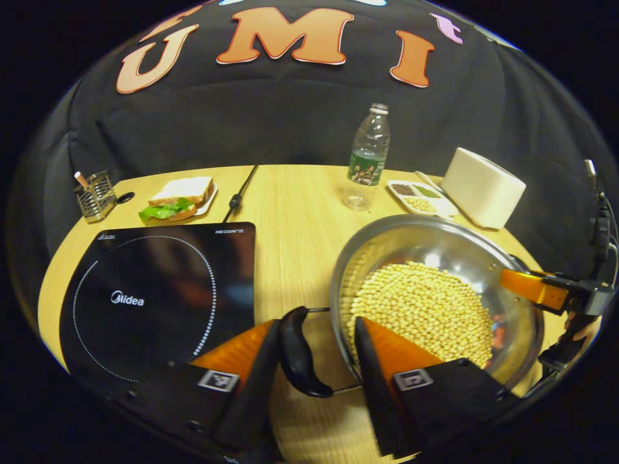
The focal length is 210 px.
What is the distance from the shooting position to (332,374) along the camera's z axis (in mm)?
148

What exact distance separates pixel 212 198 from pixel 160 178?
0.924 feet

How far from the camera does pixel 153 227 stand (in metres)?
0.235

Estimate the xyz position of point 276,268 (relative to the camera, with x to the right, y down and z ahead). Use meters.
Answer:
(-0.042, 0.052, 0.252)

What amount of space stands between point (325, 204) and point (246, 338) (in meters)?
0.319

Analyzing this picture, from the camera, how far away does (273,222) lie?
1.085 feet

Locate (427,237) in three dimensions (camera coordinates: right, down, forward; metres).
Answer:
(0.154, 0.008, 0.239)

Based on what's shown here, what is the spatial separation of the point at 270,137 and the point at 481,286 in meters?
0.595

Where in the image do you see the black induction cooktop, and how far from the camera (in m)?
[154,290], 0.156 m

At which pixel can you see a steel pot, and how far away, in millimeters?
[418,233], 238 millimeters

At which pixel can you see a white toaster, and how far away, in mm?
(483, 187), 328 mm

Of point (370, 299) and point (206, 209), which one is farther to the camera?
point (206, 209)

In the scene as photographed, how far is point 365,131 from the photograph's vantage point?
30.5cm

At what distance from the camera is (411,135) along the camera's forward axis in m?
0.498

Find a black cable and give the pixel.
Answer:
[238, 196]

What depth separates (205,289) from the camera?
17.1 cm

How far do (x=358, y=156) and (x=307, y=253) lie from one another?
0.209m

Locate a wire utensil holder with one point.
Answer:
(93,193)

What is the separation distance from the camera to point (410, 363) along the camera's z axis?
74mm

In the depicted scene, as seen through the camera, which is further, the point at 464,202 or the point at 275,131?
the point at 275,131

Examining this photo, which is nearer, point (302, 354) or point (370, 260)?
point (302, 354)

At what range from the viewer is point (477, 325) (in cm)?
15.7

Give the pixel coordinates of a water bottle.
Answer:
(368, 154)
